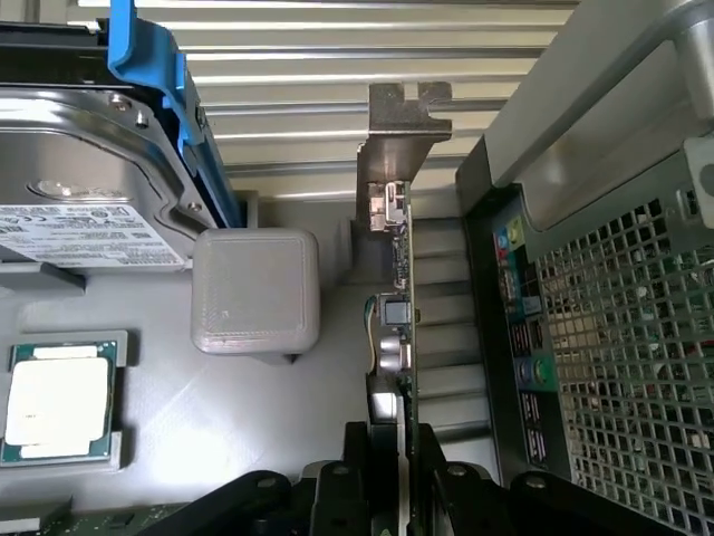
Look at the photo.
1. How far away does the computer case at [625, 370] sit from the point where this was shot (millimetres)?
151 millimetres.
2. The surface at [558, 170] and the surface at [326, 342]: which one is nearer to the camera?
The surface at [558, 170], it seems.
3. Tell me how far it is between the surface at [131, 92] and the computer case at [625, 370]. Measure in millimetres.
The distance is about 170 millimetres.
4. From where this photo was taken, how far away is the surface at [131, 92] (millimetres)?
Approximately 95 millimetres.
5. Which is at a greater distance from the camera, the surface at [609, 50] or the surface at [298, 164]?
The farther one is the surface at [298, 164].
